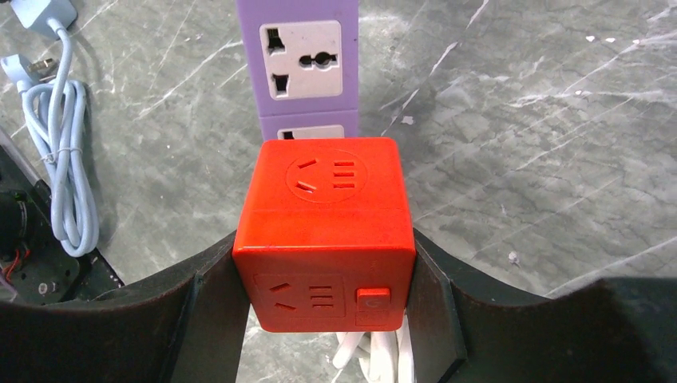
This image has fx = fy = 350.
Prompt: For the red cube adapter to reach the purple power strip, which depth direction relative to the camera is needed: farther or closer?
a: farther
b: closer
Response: a

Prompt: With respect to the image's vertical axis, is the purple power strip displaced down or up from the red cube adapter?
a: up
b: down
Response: a

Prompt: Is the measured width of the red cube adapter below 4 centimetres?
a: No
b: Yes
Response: a

